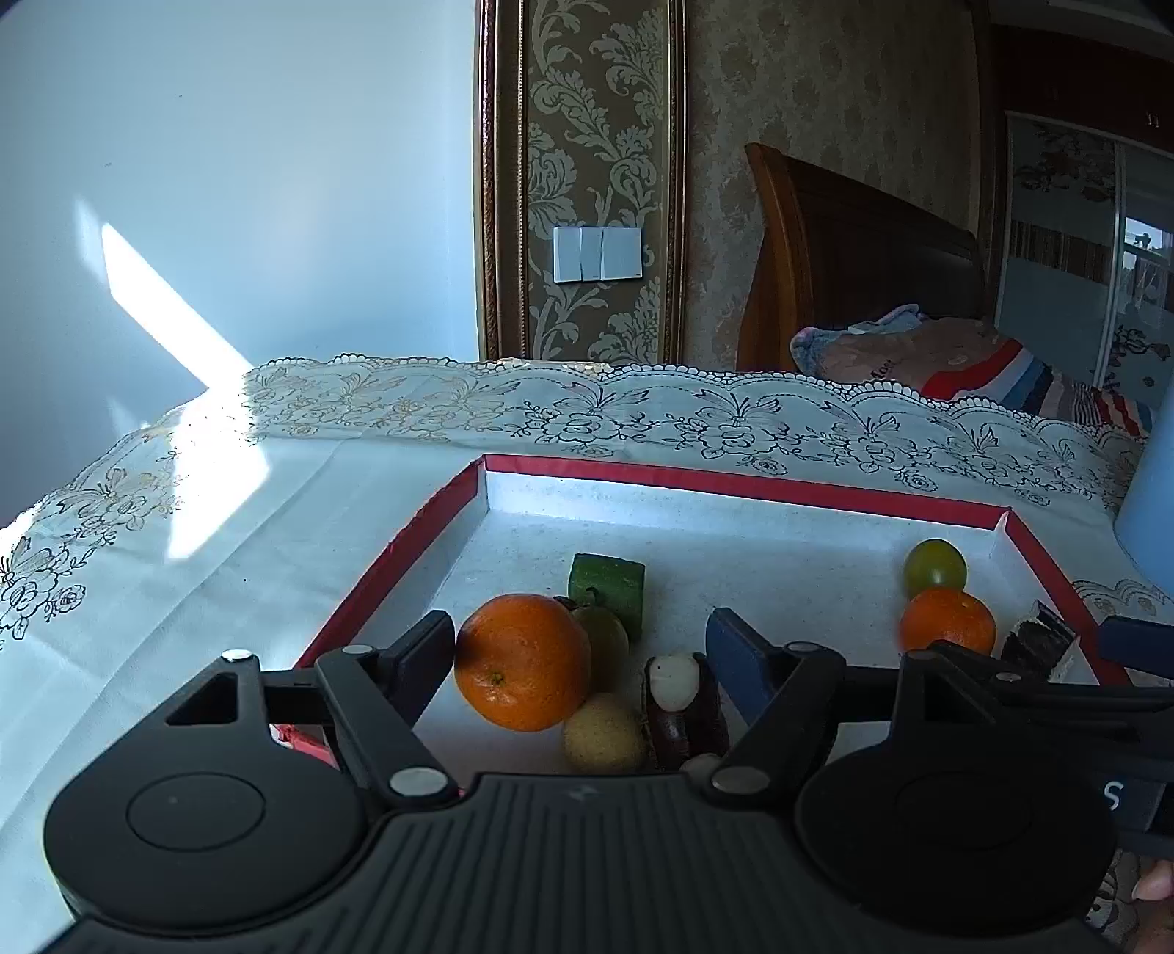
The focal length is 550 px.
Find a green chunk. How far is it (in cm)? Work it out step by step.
Location: (601, 581)
Opposite edges: (567, 590), (642, 602)
Size in pixels = sqrt((642 - 567)^2 + (602 - 590)^2) = 76 px
Real size: about 2.9 cm
Depth = focal length * real size / size in pixels = 550 * 2.9 / 76 = 21.0 cm
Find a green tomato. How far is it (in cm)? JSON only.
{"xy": [931, 564], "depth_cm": 21.4}
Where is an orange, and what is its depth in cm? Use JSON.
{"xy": [523, 654], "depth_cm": 14.0}
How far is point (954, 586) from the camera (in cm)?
20.4
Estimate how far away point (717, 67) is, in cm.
84.8
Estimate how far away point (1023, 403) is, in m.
1.161
